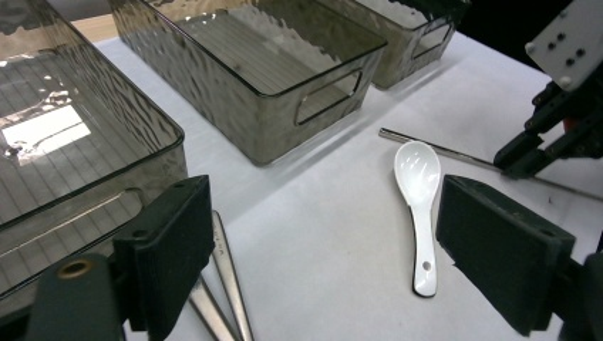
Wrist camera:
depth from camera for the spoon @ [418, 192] 10.2 in
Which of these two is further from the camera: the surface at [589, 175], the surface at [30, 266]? the surface at [589, 175]
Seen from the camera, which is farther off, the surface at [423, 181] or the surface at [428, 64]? the surface at [428, 64]
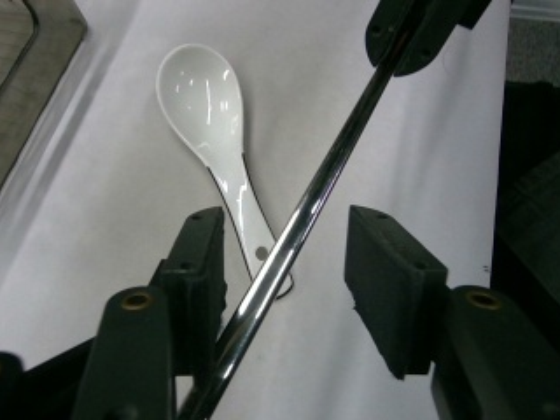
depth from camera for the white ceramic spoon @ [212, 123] 7.5 in
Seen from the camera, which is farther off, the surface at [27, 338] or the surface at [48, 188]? the surface at [48, 188]
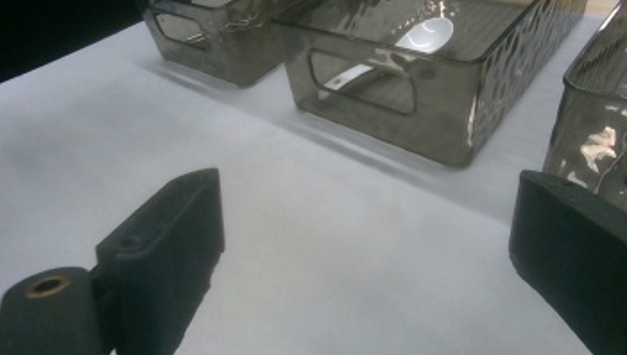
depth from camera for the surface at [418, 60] 8.0 in
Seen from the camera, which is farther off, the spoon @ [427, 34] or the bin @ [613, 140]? the spoon
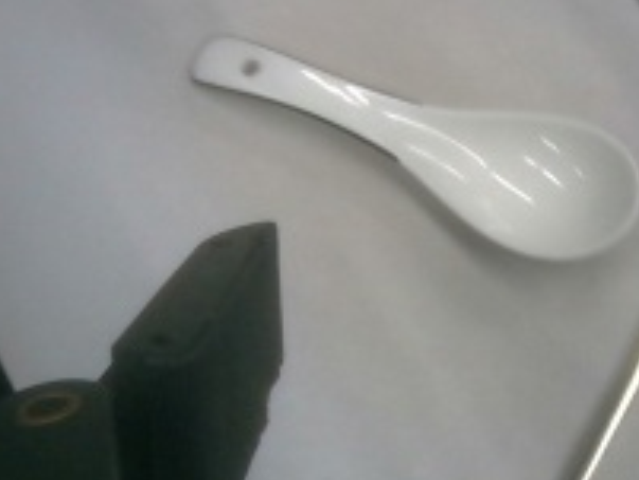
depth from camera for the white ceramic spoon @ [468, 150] 7.6 in
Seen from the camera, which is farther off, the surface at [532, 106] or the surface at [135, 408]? the surface at [532, 106]
